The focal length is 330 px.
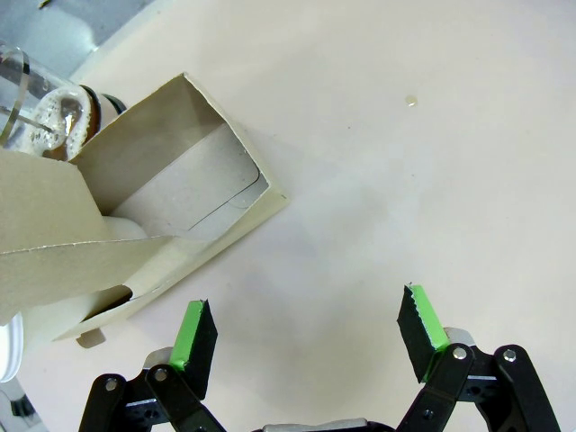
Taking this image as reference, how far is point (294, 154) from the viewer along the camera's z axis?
0.805 ft

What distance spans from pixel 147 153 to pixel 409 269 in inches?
8.32

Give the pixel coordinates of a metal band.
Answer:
(20, 97)

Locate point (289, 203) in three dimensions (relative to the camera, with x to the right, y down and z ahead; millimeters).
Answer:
(1, -13, 243)

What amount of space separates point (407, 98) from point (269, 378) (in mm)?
246

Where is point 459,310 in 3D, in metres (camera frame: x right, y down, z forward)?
(0.130, 0.068, 0.218)

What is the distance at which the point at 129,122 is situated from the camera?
0.181 metres

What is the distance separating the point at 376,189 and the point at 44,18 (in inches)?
20.32

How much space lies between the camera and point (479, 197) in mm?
221

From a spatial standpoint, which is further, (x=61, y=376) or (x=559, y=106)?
(x=61, y=376)

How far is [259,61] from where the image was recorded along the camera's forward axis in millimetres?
256

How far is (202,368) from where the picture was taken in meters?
0.106

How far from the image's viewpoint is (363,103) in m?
0.240

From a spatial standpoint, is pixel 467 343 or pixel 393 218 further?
pixel 393 218

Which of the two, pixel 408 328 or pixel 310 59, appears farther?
pixel 310 59

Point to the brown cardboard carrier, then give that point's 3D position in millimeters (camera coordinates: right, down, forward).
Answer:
(170, 194), at (-97, -22, 258)

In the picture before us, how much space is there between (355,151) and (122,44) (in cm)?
26.8

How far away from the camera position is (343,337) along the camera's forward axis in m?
0.230

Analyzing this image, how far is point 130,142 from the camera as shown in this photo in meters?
0.199
